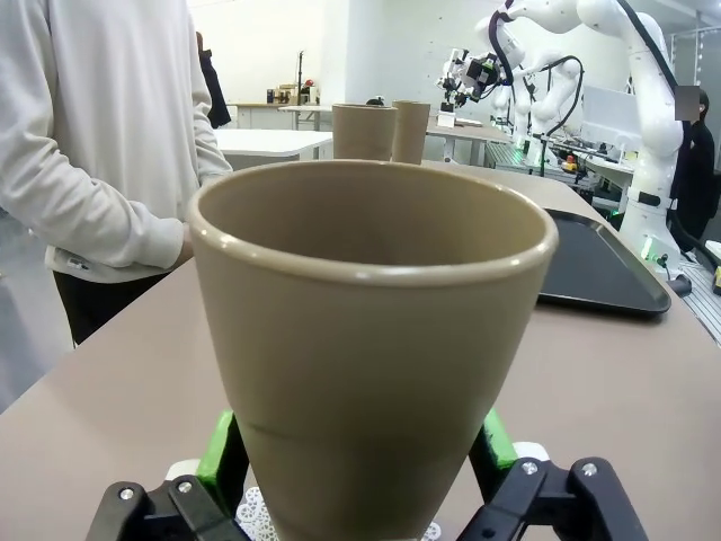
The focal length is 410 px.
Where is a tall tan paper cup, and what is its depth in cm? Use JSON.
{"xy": [372, 287], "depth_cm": 5.9}
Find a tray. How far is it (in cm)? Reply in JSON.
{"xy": [594, 273], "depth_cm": 44.5}
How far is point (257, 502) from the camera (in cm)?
17.8
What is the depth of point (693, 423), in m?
0.219
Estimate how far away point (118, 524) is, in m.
0.071
